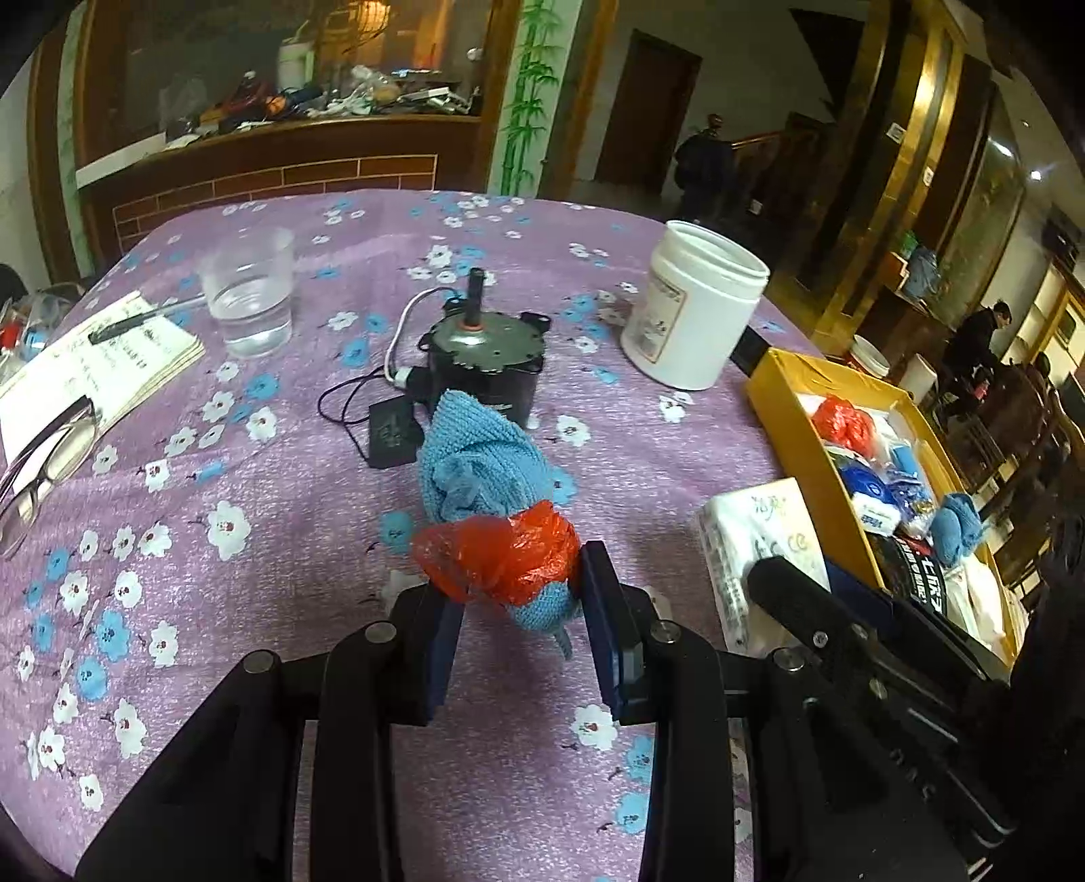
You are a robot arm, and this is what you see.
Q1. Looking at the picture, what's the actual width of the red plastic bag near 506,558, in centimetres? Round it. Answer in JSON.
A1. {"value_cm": 2}

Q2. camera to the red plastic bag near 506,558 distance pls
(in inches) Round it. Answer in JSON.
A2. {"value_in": 4}

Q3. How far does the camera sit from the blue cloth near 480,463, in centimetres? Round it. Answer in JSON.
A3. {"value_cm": 11}

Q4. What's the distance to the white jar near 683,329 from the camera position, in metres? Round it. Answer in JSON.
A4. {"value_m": 0.26}

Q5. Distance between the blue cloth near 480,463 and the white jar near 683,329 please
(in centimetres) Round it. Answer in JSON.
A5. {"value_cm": 21}

